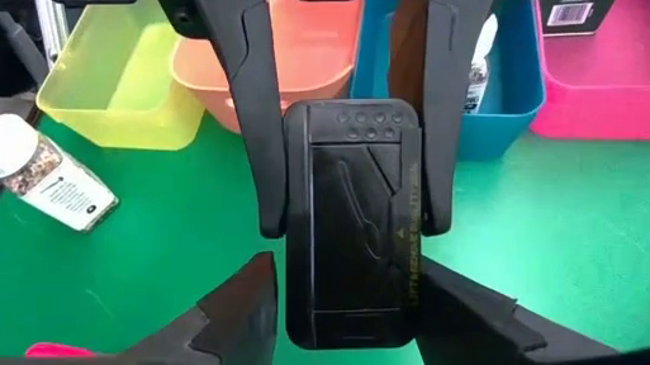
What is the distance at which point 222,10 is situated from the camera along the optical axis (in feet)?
0.295

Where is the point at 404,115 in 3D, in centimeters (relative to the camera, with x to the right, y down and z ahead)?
(1.7, -1.5, 9.3)

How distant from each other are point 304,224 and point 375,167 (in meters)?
0.020

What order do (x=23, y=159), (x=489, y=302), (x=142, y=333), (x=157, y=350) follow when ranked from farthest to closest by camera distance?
(x=142, y=333) > (x=23, y=159) > (x=489, y=302) > (x=157, y=350)

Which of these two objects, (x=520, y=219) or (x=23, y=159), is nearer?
(x=23, y=159)

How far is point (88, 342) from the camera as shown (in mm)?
301

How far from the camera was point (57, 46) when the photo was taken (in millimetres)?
443

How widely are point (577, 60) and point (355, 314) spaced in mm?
367

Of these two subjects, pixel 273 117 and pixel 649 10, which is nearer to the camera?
pixel 273 117

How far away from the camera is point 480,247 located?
301mm

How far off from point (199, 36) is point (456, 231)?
0.795ft

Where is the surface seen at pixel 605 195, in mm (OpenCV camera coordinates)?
(203, 10, 308)

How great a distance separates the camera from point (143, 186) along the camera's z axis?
1.192 feet

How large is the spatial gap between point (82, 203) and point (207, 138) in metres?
0.119

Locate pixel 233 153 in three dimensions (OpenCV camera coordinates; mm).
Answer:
(-82, -25, 368)

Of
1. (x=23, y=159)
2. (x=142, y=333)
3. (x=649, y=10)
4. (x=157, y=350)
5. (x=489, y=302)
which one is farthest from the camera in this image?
(x=649, y=10)

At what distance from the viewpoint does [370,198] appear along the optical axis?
9.3cm

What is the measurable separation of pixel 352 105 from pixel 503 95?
300mm

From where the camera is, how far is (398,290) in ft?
0.308

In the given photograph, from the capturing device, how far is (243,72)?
0.297ft

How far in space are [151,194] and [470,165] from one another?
27.2 cm

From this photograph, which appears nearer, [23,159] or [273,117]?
[273,117]

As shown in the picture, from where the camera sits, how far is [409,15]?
0.112 metres
